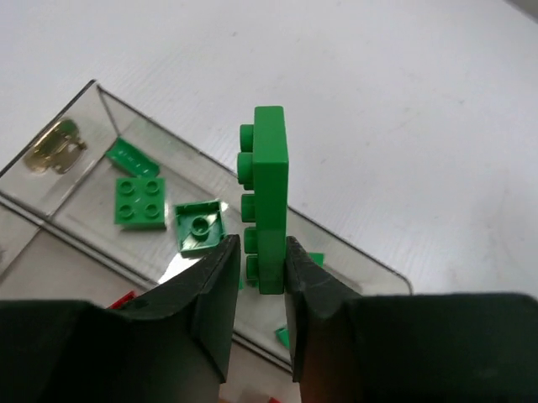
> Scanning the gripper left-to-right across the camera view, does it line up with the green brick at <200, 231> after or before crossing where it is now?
Before.
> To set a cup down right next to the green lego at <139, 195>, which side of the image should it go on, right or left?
Left.
